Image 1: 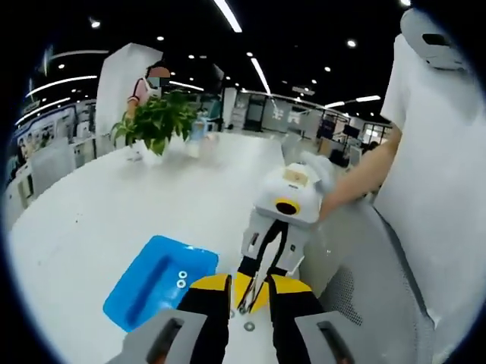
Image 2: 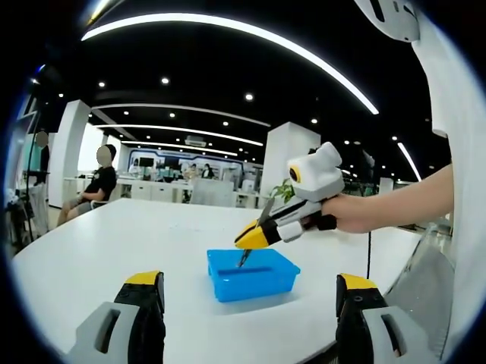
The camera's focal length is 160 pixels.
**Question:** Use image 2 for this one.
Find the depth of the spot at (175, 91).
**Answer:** About 2458 mm

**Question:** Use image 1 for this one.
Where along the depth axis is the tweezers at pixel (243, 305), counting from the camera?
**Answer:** About 169 mm

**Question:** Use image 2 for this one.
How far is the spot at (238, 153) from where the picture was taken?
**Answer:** About 4911 mm

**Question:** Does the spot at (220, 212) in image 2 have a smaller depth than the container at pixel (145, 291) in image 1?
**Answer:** No

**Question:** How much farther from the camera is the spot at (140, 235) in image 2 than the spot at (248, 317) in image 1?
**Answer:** 227 mm

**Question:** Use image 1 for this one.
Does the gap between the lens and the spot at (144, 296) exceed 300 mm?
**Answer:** No

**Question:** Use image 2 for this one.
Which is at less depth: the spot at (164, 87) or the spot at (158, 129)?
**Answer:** The spot at (164, 87)

